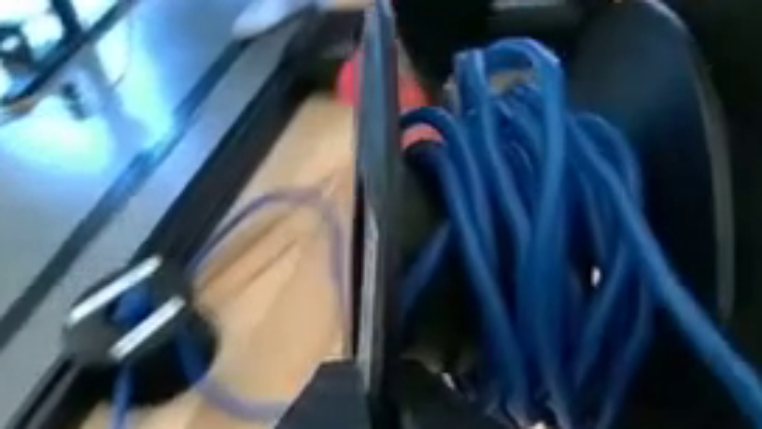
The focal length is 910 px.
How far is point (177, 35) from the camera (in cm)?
306.6
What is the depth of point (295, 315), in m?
0.44
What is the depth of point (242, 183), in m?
0.54
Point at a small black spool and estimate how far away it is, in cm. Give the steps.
Location: (110, 346)
Opposite edges: (108, 275), (168, 396)
Size in the image = √((168 - 108)² + (396 - 275)²) = 135 px
Real size ≈ 6.7 cm
Distance from the camera = focal length · real size / size in the image = 910 · 6.7 / 135 = 45.2 cm
